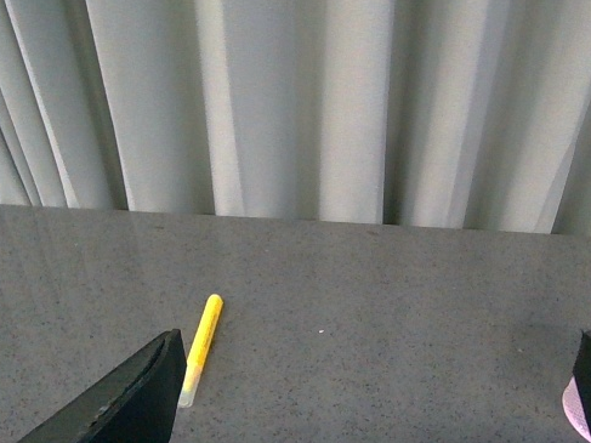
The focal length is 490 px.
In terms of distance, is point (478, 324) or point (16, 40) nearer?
point (478, 324)

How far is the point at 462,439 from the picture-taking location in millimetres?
359

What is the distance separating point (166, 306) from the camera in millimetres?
512

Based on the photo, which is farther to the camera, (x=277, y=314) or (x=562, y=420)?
(x=277, y=314)

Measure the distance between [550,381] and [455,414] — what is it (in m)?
0.102

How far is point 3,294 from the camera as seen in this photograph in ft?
1.763

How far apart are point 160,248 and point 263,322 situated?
0.665 feet

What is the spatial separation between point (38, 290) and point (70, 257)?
68 mm

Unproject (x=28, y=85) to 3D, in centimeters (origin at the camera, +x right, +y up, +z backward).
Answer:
(-32.2, 16.4, -61.8)

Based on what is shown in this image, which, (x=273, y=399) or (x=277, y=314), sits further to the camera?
(x=277, y=314)

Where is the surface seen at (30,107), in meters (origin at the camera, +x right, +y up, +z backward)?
(-0.328, 0.141, -0.633)

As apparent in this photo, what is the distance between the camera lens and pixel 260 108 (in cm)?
61.5

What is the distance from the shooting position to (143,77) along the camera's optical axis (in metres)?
0.610

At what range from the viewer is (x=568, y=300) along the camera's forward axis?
517 millimetres

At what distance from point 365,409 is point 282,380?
0.252 feet

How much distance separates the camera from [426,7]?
0.559 meters

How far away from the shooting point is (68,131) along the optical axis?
655mm

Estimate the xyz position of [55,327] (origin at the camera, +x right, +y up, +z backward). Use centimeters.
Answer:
(-23.5, -10.4, -48.6)

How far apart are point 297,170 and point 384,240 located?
0.508 feet

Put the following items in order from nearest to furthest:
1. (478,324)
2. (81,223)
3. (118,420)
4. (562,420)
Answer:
(118,420) → (562,420) → (478,324) → (81,223)

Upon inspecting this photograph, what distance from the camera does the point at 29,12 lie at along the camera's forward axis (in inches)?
22.53

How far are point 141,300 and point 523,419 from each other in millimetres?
388

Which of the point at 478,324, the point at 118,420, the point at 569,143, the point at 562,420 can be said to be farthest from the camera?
the point at 569,143
